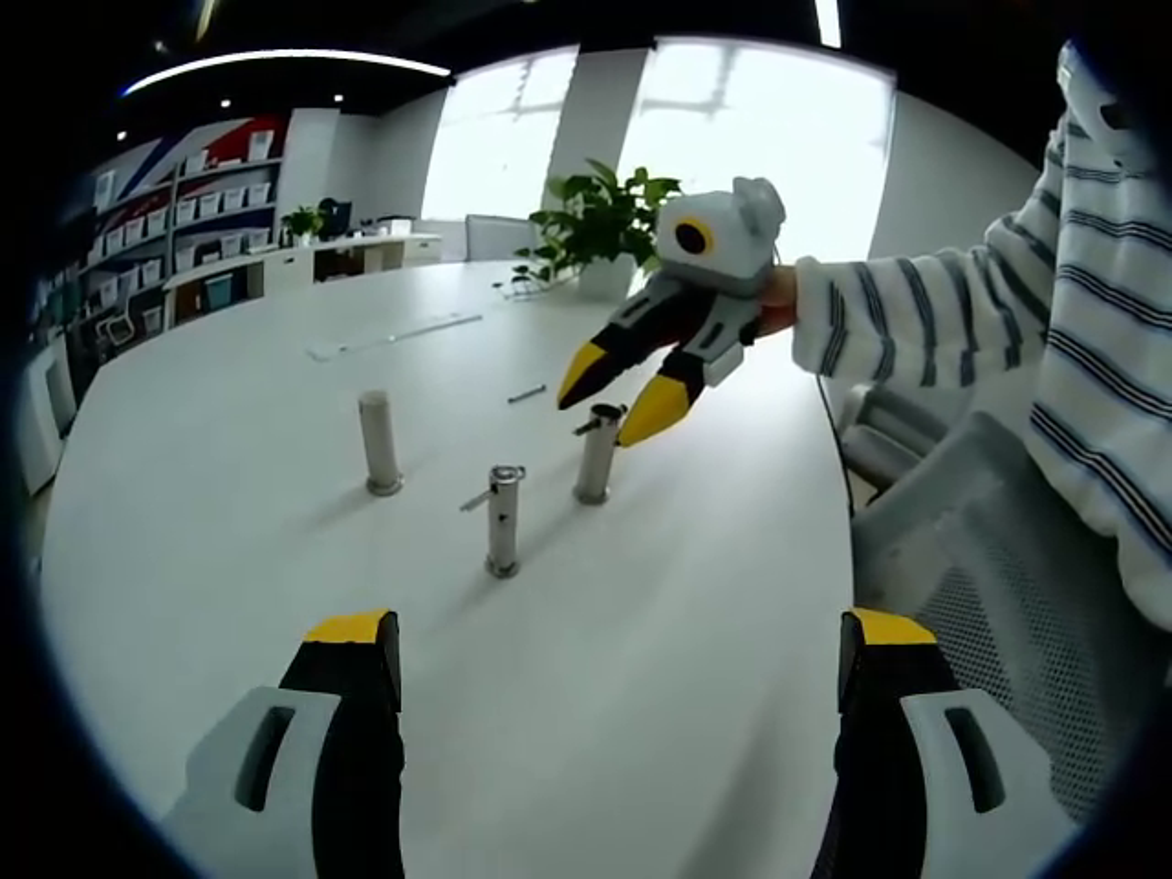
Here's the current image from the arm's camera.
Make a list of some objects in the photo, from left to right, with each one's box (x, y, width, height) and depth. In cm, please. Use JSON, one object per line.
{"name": "small metal rod", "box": [359, 390, 44, 106], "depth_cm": 21.8}
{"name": "green potted plant", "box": [513, 159, 168, 139], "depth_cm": 79.7}
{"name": "small metal rod", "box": [573, 403, 53, 102], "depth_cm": 23.1}

